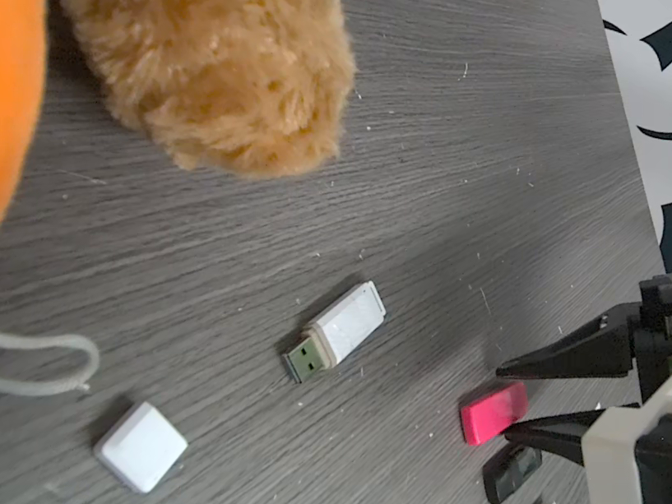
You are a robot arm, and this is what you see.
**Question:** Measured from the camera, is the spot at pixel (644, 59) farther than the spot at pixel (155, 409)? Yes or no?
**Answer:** Yes

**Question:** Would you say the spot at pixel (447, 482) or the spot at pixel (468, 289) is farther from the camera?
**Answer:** spot at pixel (468, 289)

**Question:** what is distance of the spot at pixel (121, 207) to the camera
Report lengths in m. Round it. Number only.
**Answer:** 0.18

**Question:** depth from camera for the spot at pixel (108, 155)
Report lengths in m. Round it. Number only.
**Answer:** 0.18

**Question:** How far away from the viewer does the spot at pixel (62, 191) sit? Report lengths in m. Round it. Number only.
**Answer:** 0.17

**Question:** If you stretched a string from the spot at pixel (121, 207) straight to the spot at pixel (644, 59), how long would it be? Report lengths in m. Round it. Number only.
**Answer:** 0.64

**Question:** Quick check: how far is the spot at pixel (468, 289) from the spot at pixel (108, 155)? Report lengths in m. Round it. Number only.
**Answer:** 0.19

